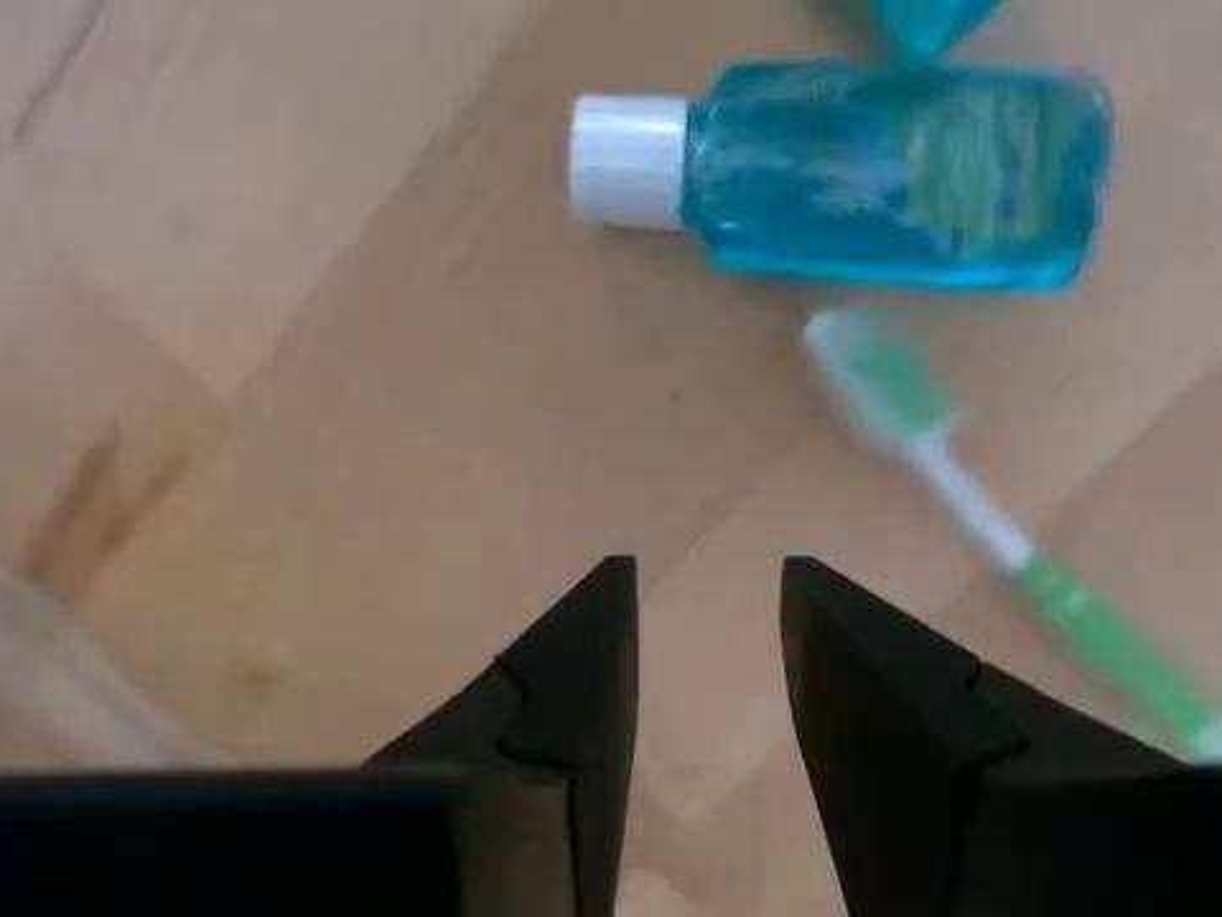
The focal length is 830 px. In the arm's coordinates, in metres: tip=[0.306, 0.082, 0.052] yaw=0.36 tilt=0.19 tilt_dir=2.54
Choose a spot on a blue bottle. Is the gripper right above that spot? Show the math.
Blue bottle: pixel (899, 174)
Spot straight below the gripper: (724, 479)
Error right in the image: about 0.028 m
Error up in the image: about 0.057 m
Image right, in the arm's axes = (cos(yaw), sin(yaw)) = (cos(0.36), sin(0.36)) = (0.936, 0.352)
Image up, in the arm's axes = (-sin(yaw), cos(yaw)) = (-0.352, 0.936)
Move = error right * image right + error up * image up = 0.028 * (0.936, 0.352) + 0.057 * (-0.352, 0.936) = (0.006, 0.063) m
New position = tip + move = (0.306, 0.082) + (0.006, 0.063) = (0.312, 0.145) m
Distance to move = sqrt(0.006^2 + 0.063^2) = 0.063 m
Lined up (within 0.02 m)? 0.063 >= 0.02, so no
